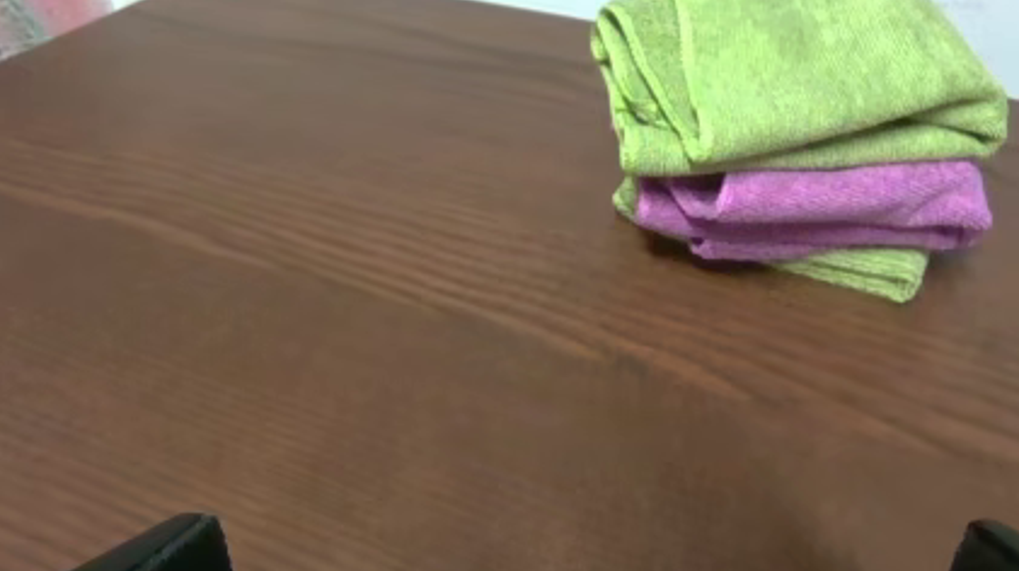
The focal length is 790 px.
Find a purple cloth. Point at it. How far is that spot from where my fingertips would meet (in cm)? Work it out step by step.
Where the fingertips would meet: at (573, 557), depth ≈ 9.5 cm
Purple cloth: at (766, 214), depth ≈ 32.1 cm
Ahead = object depth − fingertip depth = 32.1 − 9.5 = 22.6 cm
Right of the fingertips ≈ 7.6 cm
Down from the fingertips ≈ -6.0 cm
Straight-line distance = √(ahead² + right² + down²) = √(22.6² + 7.6² + (-6.0)²) = 24.6 cm
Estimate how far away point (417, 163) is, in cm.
44.3
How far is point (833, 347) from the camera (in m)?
0.343
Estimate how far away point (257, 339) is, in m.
0.330
